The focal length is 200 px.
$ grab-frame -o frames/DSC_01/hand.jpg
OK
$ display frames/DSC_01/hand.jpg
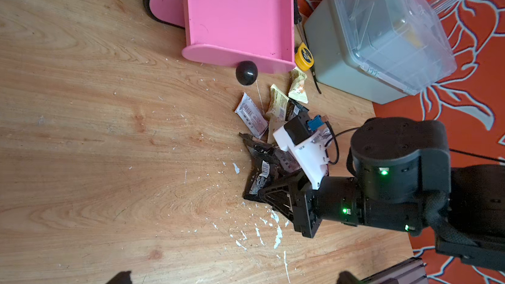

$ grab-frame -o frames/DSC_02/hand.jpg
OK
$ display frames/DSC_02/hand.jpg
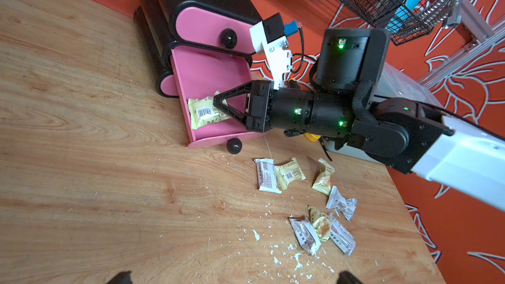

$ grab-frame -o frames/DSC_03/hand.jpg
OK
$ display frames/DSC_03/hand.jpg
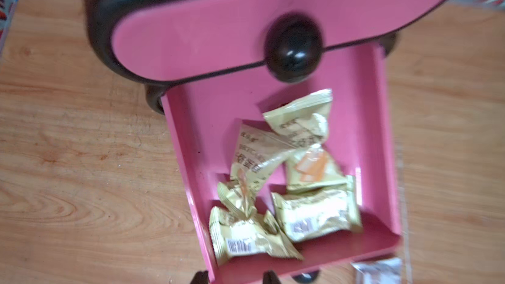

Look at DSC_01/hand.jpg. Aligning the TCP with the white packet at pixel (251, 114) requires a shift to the right.
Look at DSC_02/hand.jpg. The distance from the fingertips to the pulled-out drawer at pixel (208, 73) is 37.2 cm.
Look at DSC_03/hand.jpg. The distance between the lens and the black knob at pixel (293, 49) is 10.4 cm.
